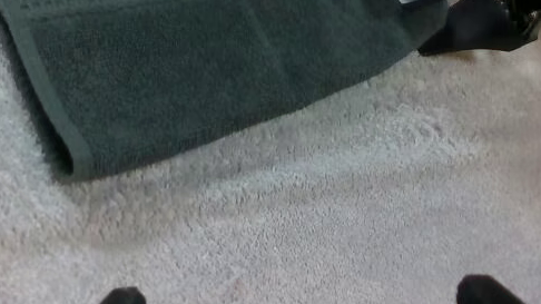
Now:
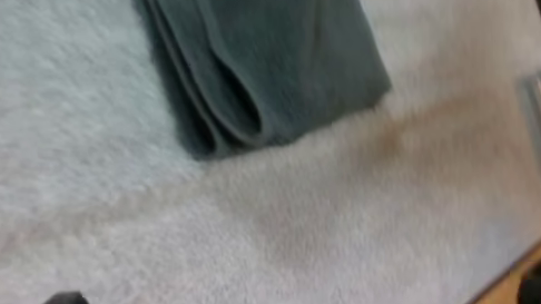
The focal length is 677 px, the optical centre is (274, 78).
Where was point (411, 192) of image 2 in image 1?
[499, 222]
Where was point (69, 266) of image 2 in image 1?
[178, 242]
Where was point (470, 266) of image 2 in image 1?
out of view
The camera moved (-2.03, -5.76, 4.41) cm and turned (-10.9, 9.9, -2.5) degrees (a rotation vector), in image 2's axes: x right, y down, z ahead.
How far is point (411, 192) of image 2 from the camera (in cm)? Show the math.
Match in image 1: (499, 222)
Lens distortion: small
Without the rotation = (499, 222) rotated by (10.9, -9.9, 2.5) degrees = (368, 94)
Shift in y = 94 - 192 = -98 px
Pixels from centre = 94 - 78 = 16 px
Depth = (focal length · move down - pixels from centre · move ahead) / shift = (677 · (-5.76) - 16 · 4.41) / (-98) = (-3899.52 - 70.56) / (-98) = -3970.08 / (-98) = 40.5 cm
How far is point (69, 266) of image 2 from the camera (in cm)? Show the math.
Match in image 1: (178, 242)
Lens distortion: small
Without the rotation = (178, 242) rotated by (10.9, -9.9, 2.5) degrees = (54, 107)
Shift in y = 107 - 266 = -159 px
Pixels from centre = 107 - 78 = 29 px
Depth = (focal length · move down - pixels from centre · move ahead) / shift = (677 · (-5.76) - 29 · 4.41) / (-159) = (-3899.52 - 127.89) / (-159) = -4027.41 / (-159) = 25.3 cm
